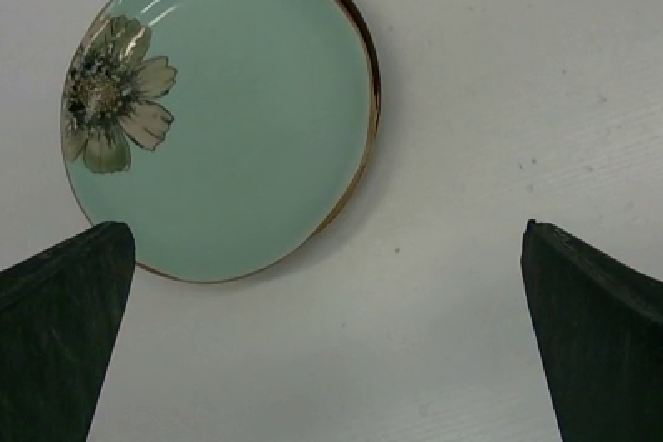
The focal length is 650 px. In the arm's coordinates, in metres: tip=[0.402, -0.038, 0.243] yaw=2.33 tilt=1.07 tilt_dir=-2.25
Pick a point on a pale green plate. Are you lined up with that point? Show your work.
Pale green plate: pixel (221, 98)
Going straight down, the gripper lands at: (442, 260)
Gap right in the picture ≈ -0.129 m
Gap up in the picture ≈ 0.101 m
Picture right, in the arm's axes = (cos(yaw), sin(yaw)) = (cos(2.33), sin(2.33)) = (-0.688, 0.725)
Picture up, in the arm's axes = (-sin(yaw), cos(yaw)) = (-0.725, -0.688)
Move = gap right × picture right + gap up × picture up = -0.129 × (-0.688, 0.725) + 0.101 × (-0.725, -0.688) = (0.016, -0.163) m
New position = tip + move = (0.402, -0.038) + (0.016, -0.163) = (0.418, -0.201) m
Distance to move = √(0.016² + (-0.163)²) = 0.164 m
Lined up (within 0.02 m)? 0.164 ≥ 0.02, so no
